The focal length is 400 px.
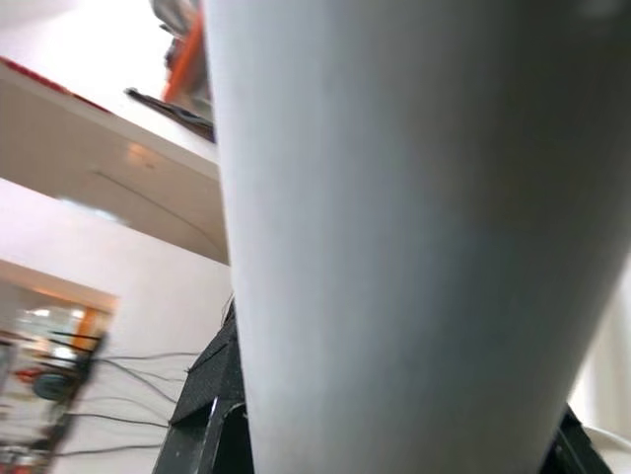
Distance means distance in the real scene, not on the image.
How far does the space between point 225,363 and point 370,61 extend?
53mm

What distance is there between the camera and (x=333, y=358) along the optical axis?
5.0cm

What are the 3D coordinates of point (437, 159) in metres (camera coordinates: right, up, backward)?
(0.012, 0.007, -0.040)

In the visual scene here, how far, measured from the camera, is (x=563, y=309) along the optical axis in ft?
0.160

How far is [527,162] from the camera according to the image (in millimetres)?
40

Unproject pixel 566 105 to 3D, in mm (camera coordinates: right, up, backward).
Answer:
(24, 12, -39)

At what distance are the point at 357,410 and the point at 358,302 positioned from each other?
0.016m

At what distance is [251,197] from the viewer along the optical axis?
0.161 ft

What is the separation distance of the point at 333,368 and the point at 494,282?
22mm

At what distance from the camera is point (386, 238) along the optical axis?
0.044 m

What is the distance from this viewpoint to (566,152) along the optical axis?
4.0cm

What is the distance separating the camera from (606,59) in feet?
0.122

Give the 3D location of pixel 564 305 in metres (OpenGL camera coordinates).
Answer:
(0.030, -0.009, -0.048)

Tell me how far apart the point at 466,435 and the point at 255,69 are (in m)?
0.054

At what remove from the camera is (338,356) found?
0.164ft

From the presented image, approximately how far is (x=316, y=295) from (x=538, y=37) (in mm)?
35

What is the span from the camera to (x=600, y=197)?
0.043 meters

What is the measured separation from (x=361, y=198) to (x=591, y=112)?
0.024m
